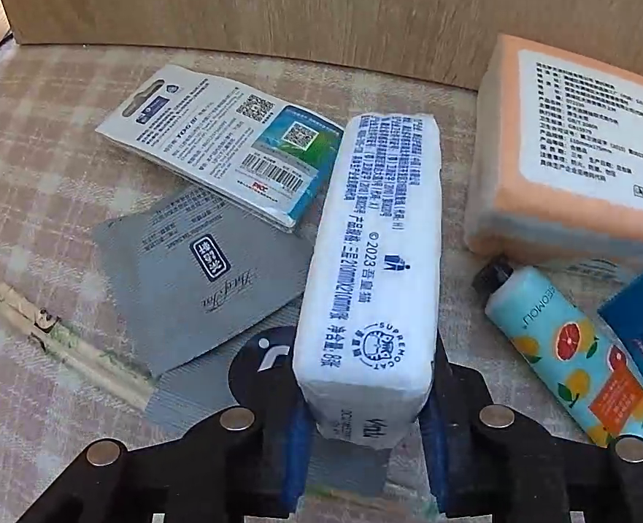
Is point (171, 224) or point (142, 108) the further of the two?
point (142, 108)

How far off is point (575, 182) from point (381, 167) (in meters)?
0.071

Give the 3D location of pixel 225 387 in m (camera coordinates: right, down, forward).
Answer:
(-0.030, 0.039, 0.131)

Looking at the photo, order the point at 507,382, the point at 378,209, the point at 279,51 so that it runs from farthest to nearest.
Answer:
the point at 279,51, the point at 507,382, the point at 378,209

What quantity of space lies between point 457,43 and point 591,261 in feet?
0.355

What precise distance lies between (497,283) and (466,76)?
3.93 inches

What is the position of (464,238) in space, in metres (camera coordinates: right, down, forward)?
(0.053, -0.008, 0.161)

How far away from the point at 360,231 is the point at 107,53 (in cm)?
20.8

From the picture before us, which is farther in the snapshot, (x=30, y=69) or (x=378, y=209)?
(x=30, y=69)

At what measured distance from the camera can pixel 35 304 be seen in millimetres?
166

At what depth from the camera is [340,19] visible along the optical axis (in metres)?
0.176

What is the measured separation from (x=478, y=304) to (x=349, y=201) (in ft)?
0.296

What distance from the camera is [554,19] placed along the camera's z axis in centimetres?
14.7

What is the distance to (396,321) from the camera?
78 millimetres

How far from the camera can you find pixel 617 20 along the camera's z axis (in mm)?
136

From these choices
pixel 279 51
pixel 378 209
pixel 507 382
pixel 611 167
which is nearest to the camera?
pixel 378 209

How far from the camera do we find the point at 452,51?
17.6 centimetres

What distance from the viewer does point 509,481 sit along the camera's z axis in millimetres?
62

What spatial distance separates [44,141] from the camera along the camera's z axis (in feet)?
0.635

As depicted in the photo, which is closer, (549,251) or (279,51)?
(549,251)

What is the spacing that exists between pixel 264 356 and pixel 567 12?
175 millimetres

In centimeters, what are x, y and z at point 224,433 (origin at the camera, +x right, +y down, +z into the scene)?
(-1.8, 3.2, 7.8)

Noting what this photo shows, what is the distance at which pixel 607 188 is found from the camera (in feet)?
0.401
